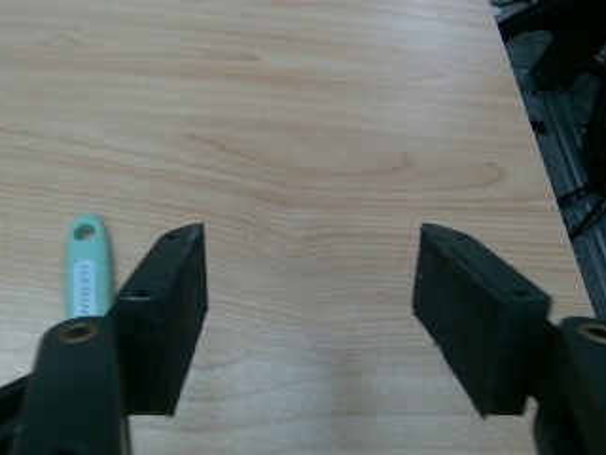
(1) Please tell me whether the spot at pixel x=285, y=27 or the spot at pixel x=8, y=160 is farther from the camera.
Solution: spot at pixel x=285, y=27
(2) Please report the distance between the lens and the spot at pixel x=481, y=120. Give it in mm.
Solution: 203
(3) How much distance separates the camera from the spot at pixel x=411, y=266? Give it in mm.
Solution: 158
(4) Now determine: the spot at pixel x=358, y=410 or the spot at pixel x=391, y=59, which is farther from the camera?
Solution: spot at pixel x=391, y=59
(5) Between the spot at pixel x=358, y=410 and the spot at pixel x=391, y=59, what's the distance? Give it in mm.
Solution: 173
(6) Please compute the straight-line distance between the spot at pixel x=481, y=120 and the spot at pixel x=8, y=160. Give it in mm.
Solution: 214
